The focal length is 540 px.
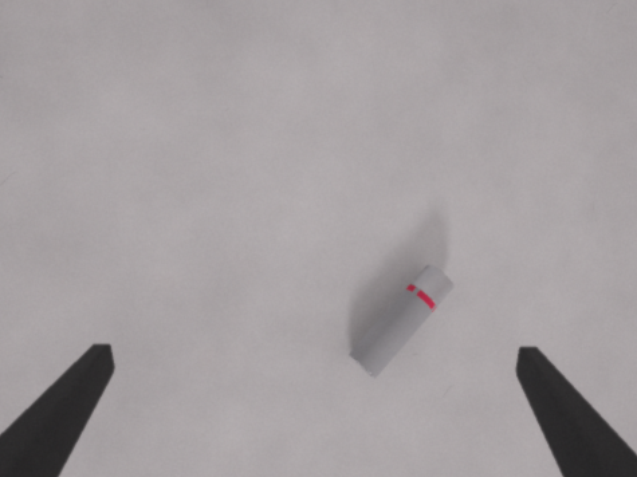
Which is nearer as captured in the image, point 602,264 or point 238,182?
point 238,182

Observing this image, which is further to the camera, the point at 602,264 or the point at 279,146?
the point at 602,264

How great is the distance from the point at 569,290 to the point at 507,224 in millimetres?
41

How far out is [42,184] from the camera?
0.680ft

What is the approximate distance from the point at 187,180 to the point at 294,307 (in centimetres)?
6.7

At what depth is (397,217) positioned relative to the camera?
0.760 ft

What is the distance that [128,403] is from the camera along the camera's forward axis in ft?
0.680

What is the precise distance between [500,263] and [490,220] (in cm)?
1.9

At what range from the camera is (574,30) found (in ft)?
0.832

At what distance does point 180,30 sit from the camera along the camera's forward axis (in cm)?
22.1

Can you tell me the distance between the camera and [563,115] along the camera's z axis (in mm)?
249

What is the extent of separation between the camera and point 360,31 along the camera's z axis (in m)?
0.235

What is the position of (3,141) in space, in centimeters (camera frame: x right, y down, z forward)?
(-12.0, -3.7, 20.6)

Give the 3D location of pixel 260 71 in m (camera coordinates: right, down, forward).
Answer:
(-0.024, -0.070, 0.226)

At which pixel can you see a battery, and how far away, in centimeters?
[401,320], 21.4 centimeters

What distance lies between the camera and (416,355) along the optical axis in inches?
9.01

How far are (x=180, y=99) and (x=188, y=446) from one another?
0.451 feet
